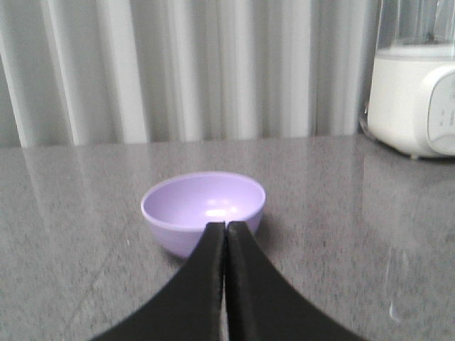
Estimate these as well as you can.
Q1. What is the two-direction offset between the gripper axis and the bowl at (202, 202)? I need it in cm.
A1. The gripper should go 2.7 centimeters to the left and 13.3 centimeters down.

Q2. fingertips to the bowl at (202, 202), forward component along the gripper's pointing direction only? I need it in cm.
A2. About 28.2 centimeters along the axis.

